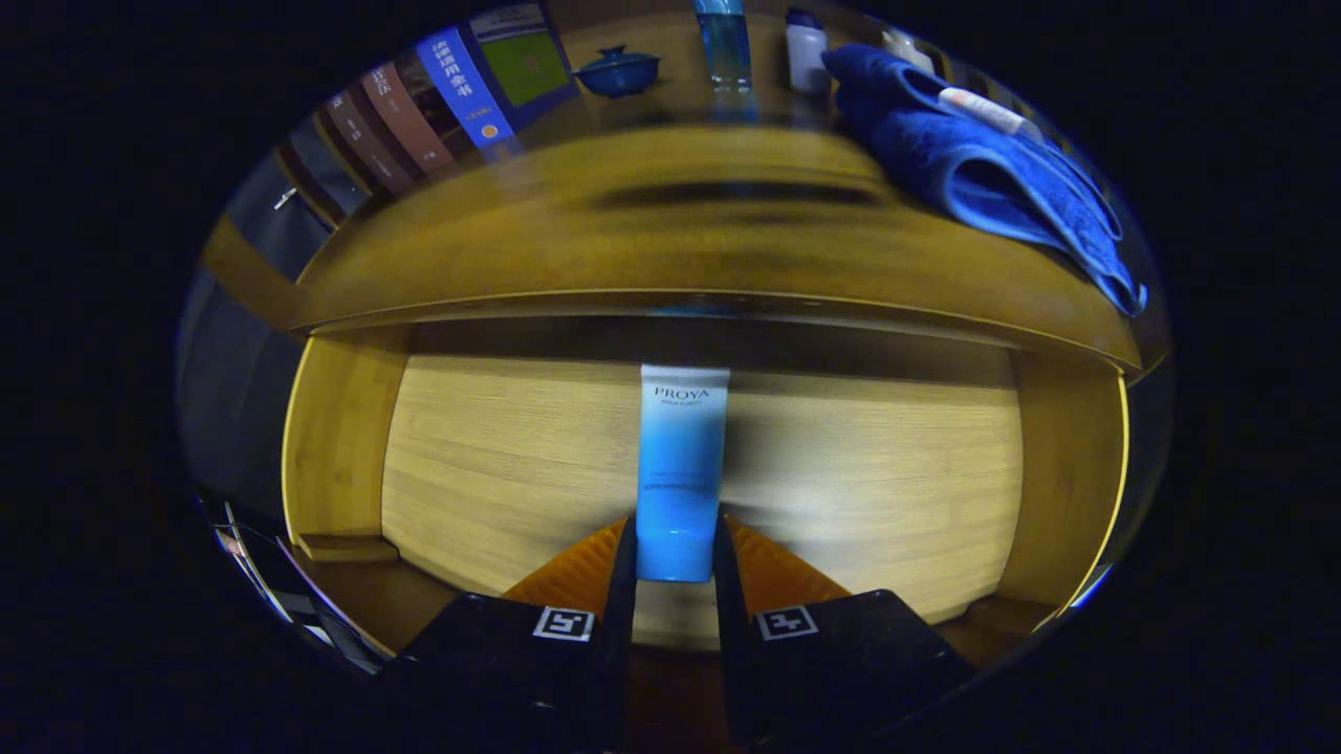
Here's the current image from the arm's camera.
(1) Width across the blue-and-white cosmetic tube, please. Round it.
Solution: 3 cm
